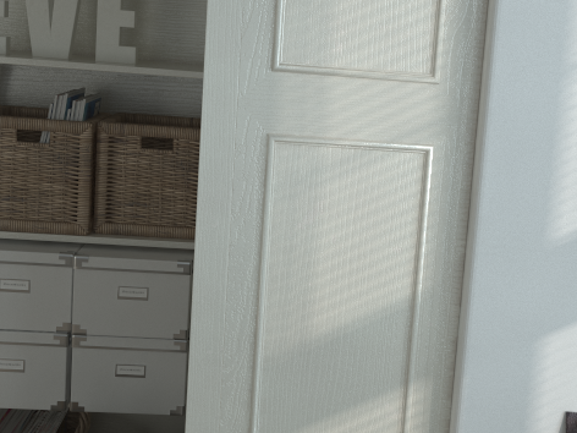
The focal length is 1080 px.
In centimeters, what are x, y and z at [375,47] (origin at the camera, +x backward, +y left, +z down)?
(-156, -13, -24)

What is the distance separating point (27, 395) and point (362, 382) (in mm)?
1240

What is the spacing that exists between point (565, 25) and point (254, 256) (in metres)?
0.56

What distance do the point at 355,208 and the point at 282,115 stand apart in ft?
0.57

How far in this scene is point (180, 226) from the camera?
2684 millimetres

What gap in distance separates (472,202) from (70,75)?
1.61 metres

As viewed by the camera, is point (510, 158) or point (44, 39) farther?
point (44, 39)

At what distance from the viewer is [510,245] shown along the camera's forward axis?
5.15 feet

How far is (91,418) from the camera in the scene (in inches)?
117

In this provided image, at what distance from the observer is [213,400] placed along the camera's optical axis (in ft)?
5.42

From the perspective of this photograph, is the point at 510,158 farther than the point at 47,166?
No

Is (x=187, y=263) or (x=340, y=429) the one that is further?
(x=187, y=263)

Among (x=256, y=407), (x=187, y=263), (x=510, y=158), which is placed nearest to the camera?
(x=510, y=158)

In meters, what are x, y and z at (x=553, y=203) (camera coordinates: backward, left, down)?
(-1.56, -0.39, -0.02)

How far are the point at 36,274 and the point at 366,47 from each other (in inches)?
51.2

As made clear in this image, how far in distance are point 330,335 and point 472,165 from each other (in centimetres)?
33

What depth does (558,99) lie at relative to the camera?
5.02ft

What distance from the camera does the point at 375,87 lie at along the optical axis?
1.56 metres

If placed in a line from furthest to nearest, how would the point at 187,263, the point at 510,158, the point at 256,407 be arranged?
the point at 187,263 → the point at 256,407 → the point at 510,158

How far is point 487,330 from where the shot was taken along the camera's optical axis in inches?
62.7

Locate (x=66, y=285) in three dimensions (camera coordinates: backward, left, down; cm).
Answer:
(-260, 51, 16)

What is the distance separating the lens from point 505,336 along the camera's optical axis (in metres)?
1.59

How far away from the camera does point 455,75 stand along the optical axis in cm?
156
